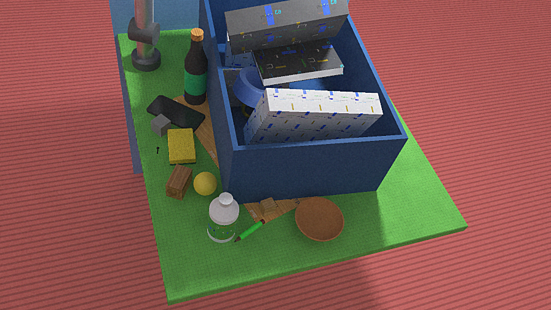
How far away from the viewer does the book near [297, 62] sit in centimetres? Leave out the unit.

117.6

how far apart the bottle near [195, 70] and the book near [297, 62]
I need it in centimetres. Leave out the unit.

26.1

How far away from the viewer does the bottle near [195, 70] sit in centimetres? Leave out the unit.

118.5

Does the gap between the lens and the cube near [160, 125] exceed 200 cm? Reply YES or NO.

NO

